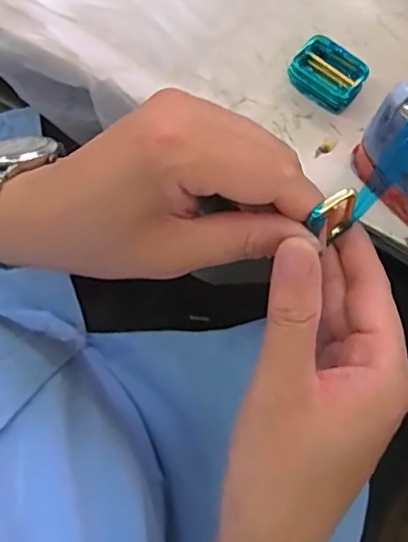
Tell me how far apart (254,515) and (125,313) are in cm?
24.0

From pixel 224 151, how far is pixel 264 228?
43mm

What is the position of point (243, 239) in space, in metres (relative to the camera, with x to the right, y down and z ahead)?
(0.019, -0.015, 0.262)

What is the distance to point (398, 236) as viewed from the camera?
1.100 ft

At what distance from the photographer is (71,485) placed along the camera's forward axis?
29.9cm

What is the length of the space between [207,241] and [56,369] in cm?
12.7

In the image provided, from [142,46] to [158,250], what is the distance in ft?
0.581

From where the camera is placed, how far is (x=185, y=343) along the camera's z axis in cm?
46.5

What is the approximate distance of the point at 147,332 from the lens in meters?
0.467

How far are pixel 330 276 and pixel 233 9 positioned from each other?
0.637ft

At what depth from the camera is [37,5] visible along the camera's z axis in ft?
1.283

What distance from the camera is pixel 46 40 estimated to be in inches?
14.95

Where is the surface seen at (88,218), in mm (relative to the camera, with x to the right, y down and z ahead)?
(-48, -24, 257)

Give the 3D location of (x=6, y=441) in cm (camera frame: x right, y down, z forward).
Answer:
(-8.7, 7.5, 29.4)

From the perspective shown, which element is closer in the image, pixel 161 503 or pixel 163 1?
pixel 163 1

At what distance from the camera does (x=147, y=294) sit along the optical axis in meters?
0.460

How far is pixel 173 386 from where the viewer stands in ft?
1.492

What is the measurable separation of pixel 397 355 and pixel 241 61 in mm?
217

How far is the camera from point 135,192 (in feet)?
0.797
